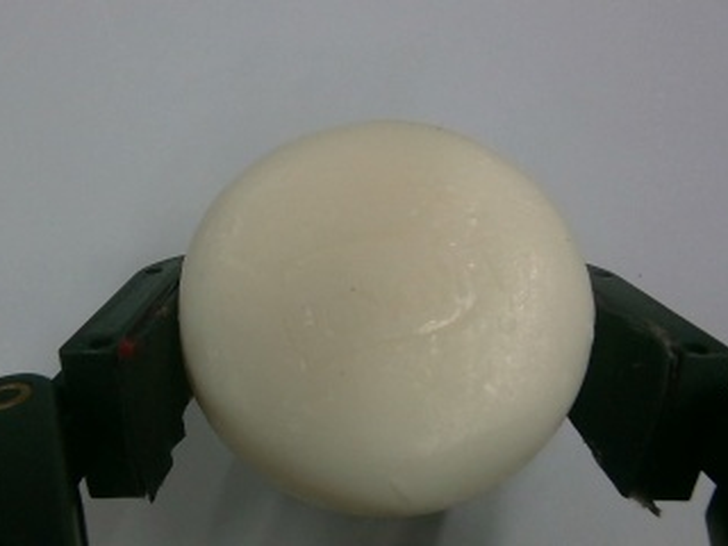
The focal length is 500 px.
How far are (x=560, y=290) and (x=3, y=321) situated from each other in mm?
142

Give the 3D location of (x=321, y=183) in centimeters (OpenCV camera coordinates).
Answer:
(-0.7, -1.4, 7.6)

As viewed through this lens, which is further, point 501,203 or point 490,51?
point 490,51

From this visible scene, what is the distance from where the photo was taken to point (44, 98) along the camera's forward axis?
0.526ft

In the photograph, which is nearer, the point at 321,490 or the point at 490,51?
the point at 321,490

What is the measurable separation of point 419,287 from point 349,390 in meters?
0.017

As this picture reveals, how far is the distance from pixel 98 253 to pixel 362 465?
4.50 inches

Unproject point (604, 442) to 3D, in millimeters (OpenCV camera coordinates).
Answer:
(38, 27, 82)

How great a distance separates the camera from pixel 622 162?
16.3 cm

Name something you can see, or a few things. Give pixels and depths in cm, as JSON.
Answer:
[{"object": "ball", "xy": [385, 315], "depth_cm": 6.8}, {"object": "mat", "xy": [14, 137], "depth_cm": 15.4}]

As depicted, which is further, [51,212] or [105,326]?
[51,212]

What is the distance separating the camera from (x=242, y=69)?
170mm

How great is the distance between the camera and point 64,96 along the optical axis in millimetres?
161

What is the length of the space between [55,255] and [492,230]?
0.128 metres

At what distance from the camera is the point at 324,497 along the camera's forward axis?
0.211 feet

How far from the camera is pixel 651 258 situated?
0.150 meters

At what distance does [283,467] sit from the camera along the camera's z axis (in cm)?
6.5

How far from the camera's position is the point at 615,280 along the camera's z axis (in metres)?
0.091
